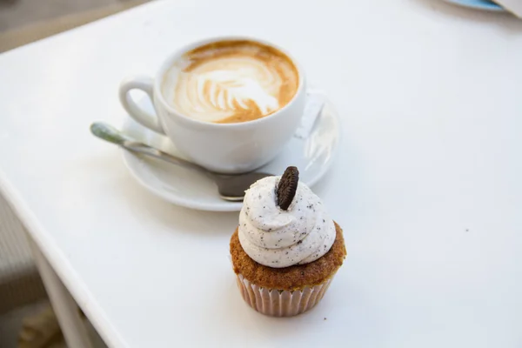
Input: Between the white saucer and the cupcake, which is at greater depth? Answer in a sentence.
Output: In terms of distance to the camera, between the white saucer and the cupcake the larger belongs to the white saucer.
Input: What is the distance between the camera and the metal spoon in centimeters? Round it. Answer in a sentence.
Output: The metal spoon is at a depth of 56 centimeters.
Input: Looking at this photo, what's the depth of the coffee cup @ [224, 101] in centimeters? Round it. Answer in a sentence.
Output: Judging by eye, the coffee cup @ [224, 101] is 57 centimeters from the camera.
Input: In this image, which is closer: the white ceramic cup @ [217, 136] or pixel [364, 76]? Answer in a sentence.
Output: From the camera's viewpoint, the closer of the white ceramic cup @ [217, 136] and pixel [364, 76] is the white ceramic cup @ [217, 136].
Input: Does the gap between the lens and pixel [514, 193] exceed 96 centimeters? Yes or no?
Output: No
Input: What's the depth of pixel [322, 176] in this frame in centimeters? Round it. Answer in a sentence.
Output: Judging by eye, pixel [322, 176] is 56 centimeters from the camera.
